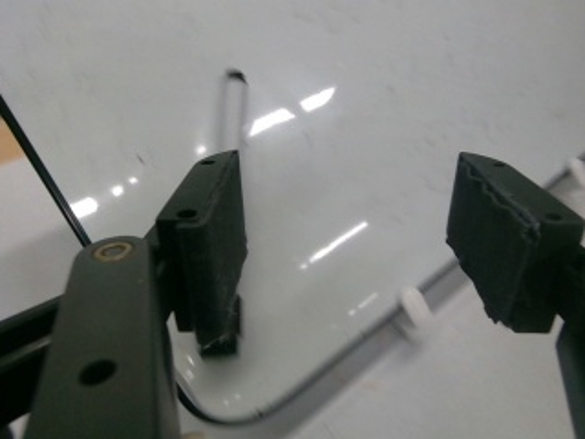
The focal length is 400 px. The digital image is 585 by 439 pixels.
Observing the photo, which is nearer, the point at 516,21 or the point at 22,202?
the point at 516,21

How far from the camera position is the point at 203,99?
6.92 inches

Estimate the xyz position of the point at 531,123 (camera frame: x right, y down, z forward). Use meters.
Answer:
(0.161, -0.065, 0.254)

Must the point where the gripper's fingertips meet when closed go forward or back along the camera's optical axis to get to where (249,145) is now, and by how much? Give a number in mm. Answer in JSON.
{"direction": "forward", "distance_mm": 75}

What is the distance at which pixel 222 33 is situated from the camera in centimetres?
18.1

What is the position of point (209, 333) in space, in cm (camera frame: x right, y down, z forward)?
(-1.8, 2.5, 8.9)

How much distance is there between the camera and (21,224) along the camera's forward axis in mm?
287

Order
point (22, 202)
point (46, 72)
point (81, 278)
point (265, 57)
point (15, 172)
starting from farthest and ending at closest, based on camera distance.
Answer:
point (15, 172), point (22, 202), point (265, 57), point (46, 72), point (81, 278)

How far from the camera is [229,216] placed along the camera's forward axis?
100 millimetres

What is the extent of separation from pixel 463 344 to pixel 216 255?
0.189 m

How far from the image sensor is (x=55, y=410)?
5.0cm

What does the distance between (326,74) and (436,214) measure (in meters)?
0.097

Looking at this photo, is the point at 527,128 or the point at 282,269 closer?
the point at 282,269

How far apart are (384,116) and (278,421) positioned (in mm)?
168

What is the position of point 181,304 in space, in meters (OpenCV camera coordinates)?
(-0.023, 0.018, 0.086)

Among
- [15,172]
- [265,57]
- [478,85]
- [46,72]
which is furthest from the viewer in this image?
[15,172]

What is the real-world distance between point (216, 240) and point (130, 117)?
102mm

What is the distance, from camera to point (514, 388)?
0.205 metres

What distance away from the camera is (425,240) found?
0.702 feet

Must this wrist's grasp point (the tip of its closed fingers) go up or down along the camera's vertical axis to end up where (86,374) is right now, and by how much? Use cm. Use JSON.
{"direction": "down", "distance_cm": 2.6}

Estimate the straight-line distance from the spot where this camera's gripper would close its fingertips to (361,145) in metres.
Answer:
0.105

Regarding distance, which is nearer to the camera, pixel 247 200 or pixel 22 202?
pixel 247 200

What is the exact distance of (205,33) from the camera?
178 millimetres

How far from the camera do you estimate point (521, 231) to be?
7.8 cm

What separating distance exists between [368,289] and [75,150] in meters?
0.141

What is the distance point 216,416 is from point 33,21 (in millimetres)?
169

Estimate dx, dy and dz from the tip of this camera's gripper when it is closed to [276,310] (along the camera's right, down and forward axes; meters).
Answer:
(-0.020, 0.045, 0.073)
